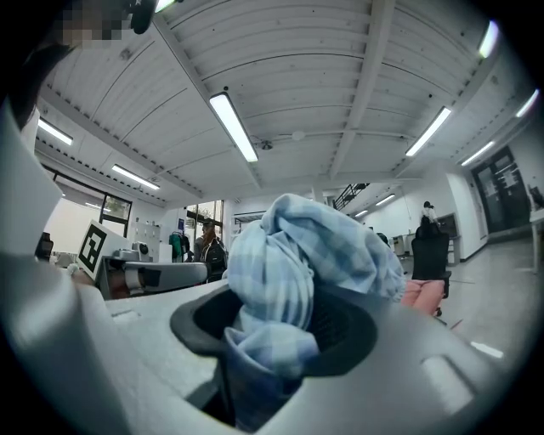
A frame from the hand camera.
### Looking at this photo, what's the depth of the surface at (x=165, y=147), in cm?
It's roughly 182.6 centimetres from the lens.

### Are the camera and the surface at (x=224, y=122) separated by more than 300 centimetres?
no

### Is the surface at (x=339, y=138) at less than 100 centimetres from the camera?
no

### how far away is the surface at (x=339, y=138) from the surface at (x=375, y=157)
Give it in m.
Estimated: 1.272 metres.

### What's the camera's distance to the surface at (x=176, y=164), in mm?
Roughly 2348 millimetres.

